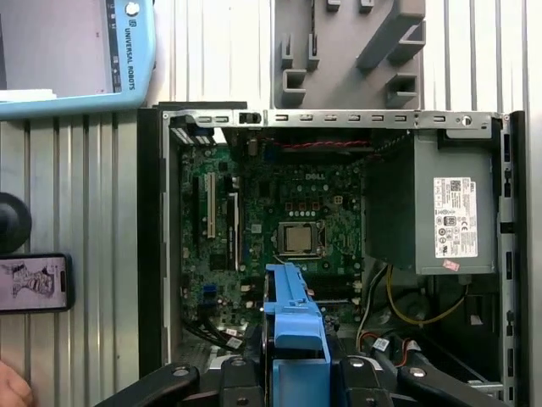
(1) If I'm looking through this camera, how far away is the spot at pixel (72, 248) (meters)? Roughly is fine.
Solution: Roughly 0.46 m.
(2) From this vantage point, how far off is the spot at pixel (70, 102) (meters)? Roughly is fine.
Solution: 0.43 m.
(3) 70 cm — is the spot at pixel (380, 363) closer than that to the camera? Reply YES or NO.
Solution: YES.
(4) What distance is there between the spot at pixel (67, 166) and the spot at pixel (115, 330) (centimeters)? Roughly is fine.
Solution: My estimate is 23 cm.
